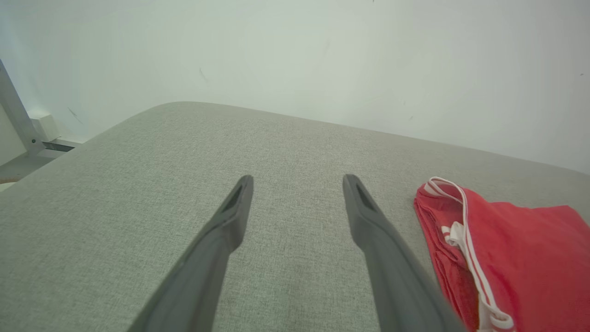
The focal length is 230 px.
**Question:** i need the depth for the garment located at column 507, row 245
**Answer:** about 19.2 cm

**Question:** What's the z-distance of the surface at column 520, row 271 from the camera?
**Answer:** about 17.4 cm

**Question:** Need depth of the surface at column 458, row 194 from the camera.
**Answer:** about 22.1 cm

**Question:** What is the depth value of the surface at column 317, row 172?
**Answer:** about 28.5 cm

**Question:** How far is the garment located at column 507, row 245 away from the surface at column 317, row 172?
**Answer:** about 19.8 cm

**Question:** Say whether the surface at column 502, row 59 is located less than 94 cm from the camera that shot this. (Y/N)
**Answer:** Y

